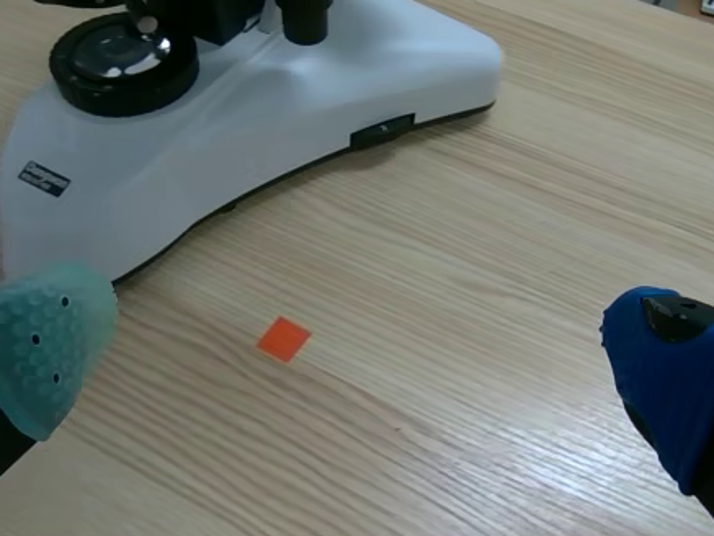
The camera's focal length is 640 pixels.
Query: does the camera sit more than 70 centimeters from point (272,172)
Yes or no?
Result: No.
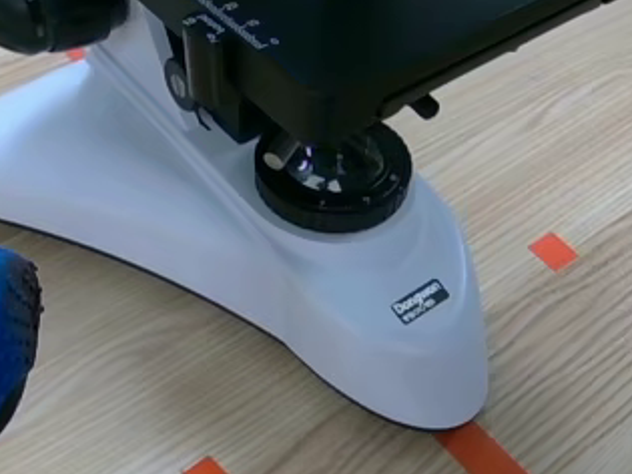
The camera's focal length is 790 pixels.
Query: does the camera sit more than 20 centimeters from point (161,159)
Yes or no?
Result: Yes.
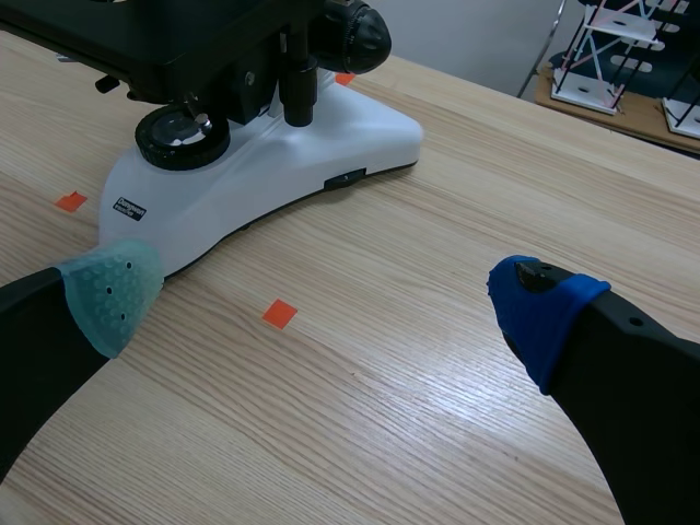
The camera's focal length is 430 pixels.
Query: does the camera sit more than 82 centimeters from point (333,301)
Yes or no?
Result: No.
